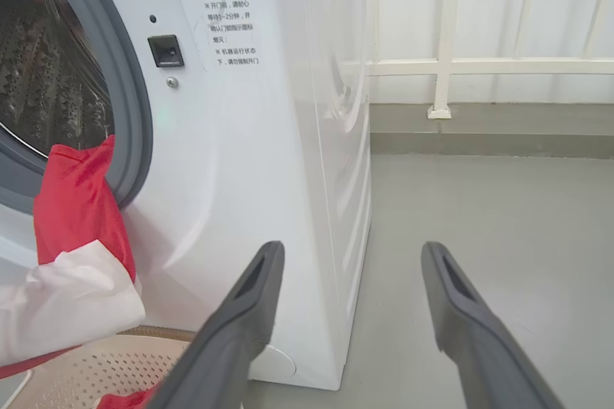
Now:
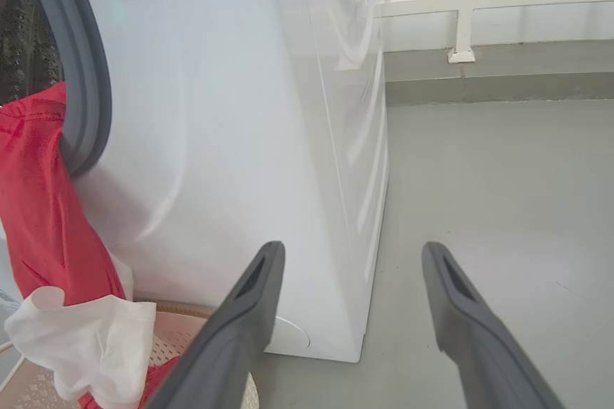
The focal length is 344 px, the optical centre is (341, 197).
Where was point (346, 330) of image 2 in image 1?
[329, 359]
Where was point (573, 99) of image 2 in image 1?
[538, 156]
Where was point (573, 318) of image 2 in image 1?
[529, 354]
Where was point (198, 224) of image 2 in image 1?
[210, 260]
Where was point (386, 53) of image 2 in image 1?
[372, 105]
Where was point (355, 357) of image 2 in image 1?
[336, 385]
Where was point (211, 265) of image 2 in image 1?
[215, 296]
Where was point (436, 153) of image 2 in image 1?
[414, 200]
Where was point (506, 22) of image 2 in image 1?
[480, 85]
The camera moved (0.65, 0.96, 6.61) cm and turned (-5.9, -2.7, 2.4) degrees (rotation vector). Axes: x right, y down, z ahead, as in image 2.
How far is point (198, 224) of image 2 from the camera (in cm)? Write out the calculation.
Same point in image 1: (210, 260)
Lens distortion: small
With the camera's turn undone = (210, 260) rotated by (5.9, 2.7, -2.4) degrees = (232, 228)
Disparity in x = 232 - 198 = 34 px
Pixels from centre = 232 - 341 = -109 px
Depth = (focal length · move right - pixels from centre · move ahead) / disparity = (344 · 0.65 - (-109) · 6.61) / 34 = (223.6 - (-720.49)) / 34 = 944.09 / 34 = 27.8 cm
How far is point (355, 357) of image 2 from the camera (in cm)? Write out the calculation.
Same point in image 1: (336, 385)
Lens distortion: small
With the camera's turn undone = (336, 385) rotated by (5.9, 2.7, -2.4) degrees = (359, 341)
Disparity in y = 341 - 357 = -16 px
Pixels from centre = 341 - 197 = 144 px
Depth = (focal length · move down - pixels from centre · move ahead) / disparity = (344 · 0.96 - 144 · 6.61) / (-16) = (330.24 - 951.84) / (-16) = -621.6 / (-16) = 38.9 cm
